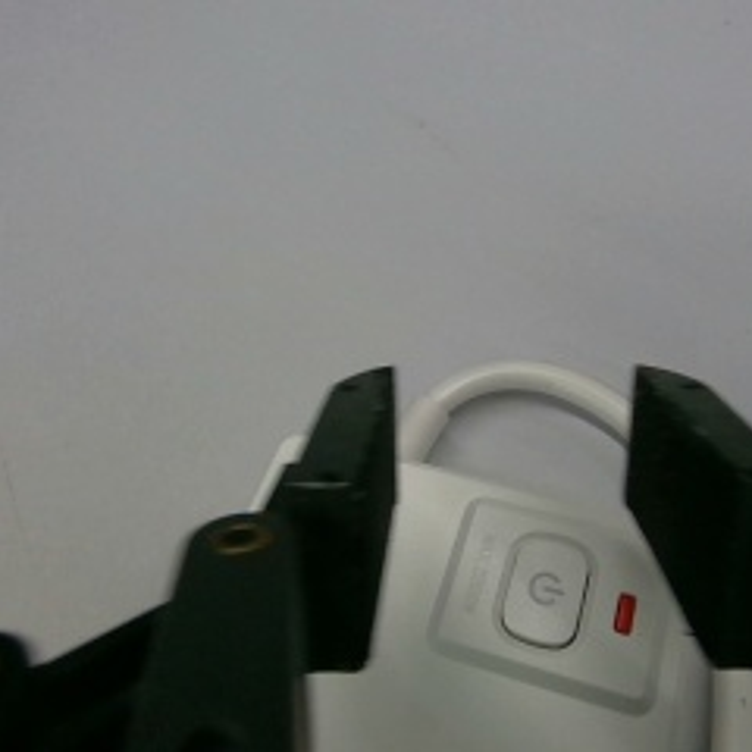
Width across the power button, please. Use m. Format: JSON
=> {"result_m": 0.013}
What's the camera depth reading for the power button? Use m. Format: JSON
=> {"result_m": 0.119}
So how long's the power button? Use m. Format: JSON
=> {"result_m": 0.018}
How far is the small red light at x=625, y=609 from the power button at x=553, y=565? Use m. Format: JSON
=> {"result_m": 0.014}
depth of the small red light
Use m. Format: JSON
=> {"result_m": 0.113}
